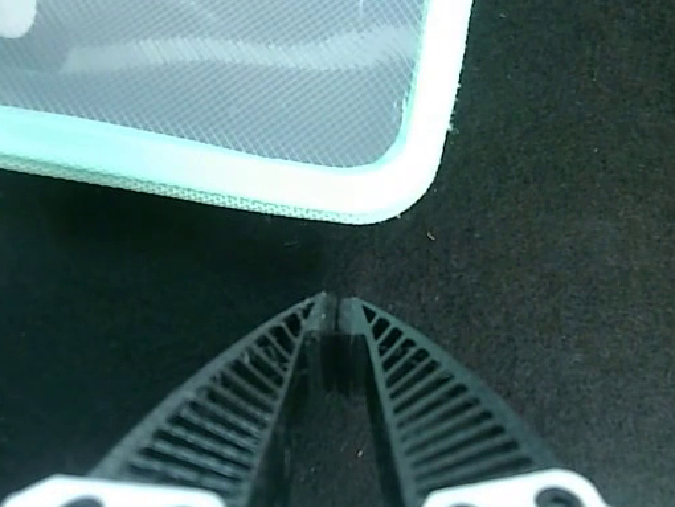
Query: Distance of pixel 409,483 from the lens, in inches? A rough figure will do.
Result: The depth is 3in.
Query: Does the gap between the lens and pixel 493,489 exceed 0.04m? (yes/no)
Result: Yes.
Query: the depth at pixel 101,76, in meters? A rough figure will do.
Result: About 0.16m.
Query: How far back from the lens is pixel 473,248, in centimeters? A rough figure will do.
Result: Around 15cm.
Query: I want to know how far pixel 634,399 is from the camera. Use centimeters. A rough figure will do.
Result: Estimated at 14cm.
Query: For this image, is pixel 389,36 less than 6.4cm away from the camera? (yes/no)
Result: No.
